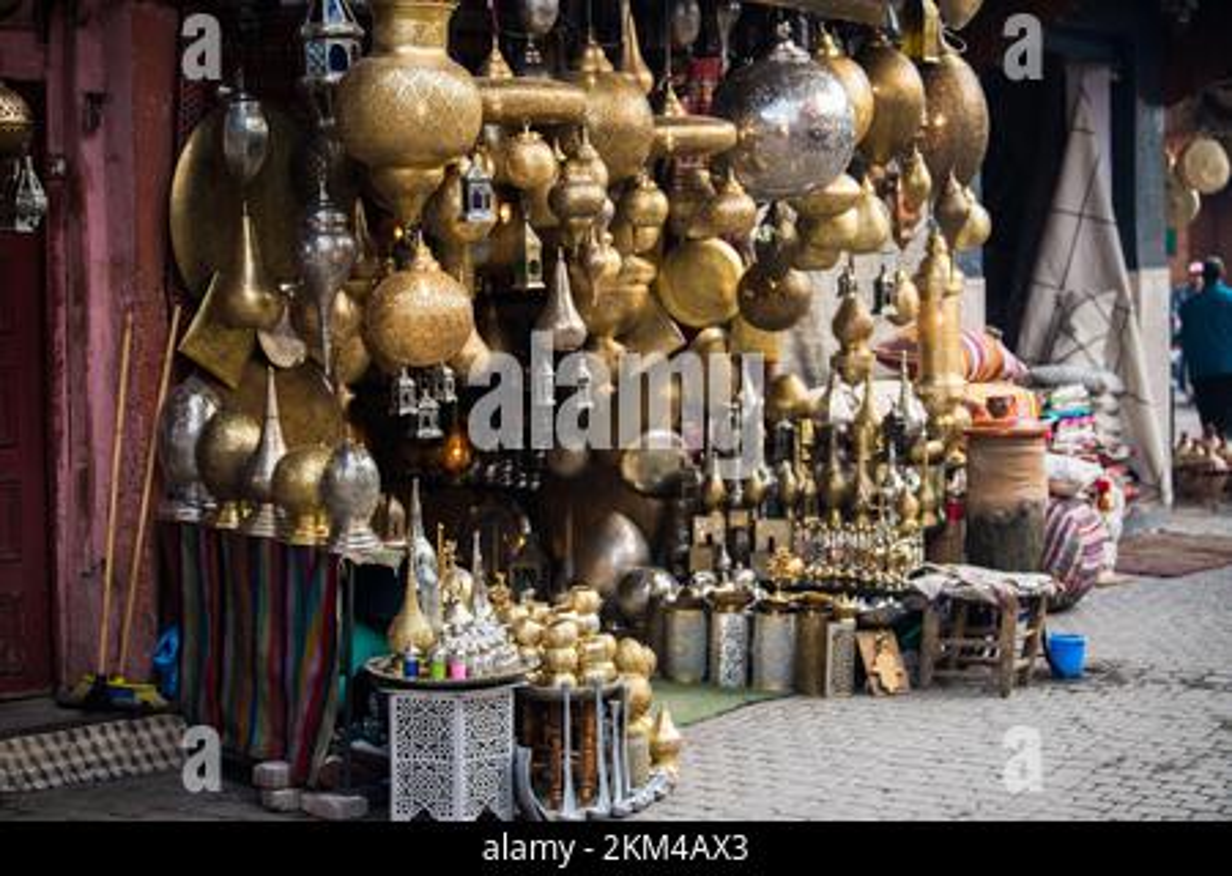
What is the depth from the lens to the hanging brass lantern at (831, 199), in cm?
1359.4
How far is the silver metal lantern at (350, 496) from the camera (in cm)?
1155.5
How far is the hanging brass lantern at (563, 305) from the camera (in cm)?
1285.2
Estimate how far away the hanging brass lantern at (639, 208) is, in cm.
1328.1
